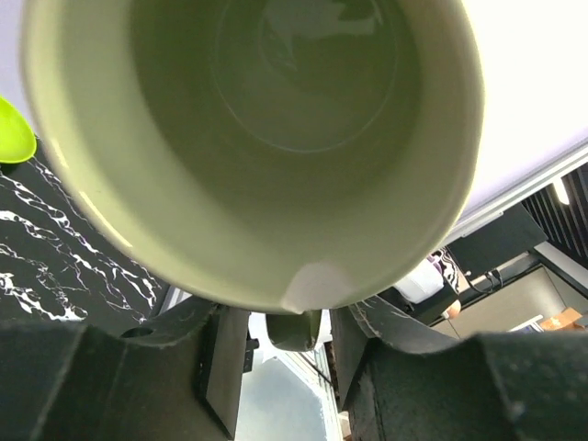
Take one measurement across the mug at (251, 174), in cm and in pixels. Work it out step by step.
Real span ≈ 8.2 cm
Opposite edges: (59, 174), (472, 174)
Span in the image = 472 - 59 = 413 px
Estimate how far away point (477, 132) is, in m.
0.06
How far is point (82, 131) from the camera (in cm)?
7.8
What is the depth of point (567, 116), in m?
0.70
